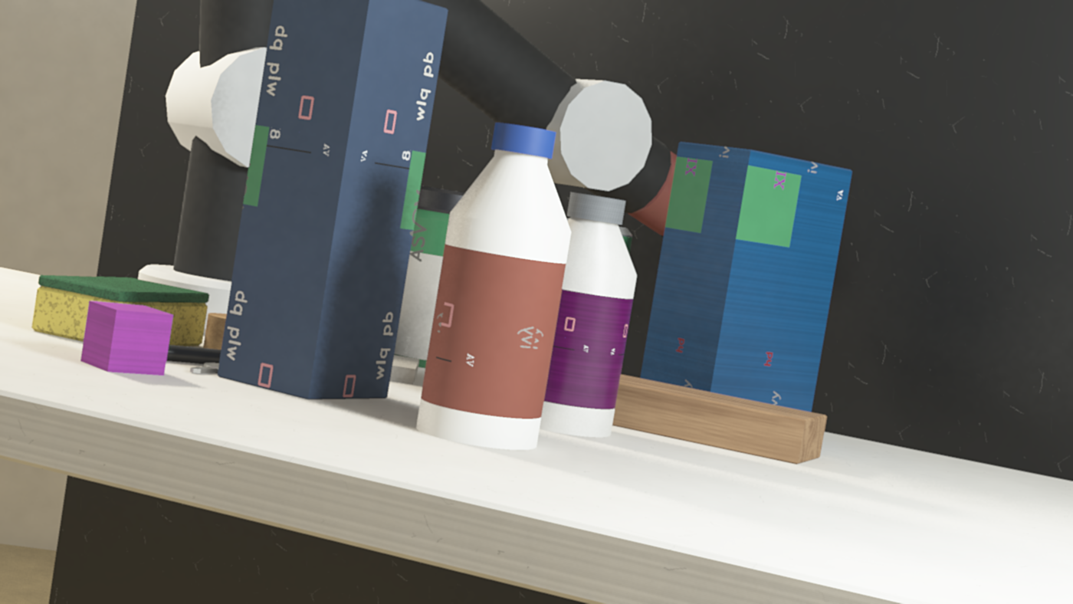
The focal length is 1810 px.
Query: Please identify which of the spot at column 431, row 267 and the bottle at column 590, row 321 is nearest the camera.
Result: bottle at column 590, row 321
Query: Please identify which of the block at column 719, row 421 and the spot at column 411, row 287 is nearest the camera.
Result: block at column 719, row 421
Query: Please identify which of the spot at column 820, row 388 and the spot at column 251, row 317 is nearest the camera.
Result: spot at column 251, row 317
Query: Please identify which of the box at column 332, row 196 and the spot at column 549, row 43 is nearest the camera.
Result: box at column 332, row 196
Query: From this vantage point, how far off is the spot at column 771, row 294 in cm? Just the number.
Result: 108
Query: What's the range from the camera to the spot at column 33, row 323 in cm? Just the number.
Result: 103
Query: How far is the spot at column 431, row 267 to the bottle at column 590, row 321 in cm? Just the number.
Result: 23
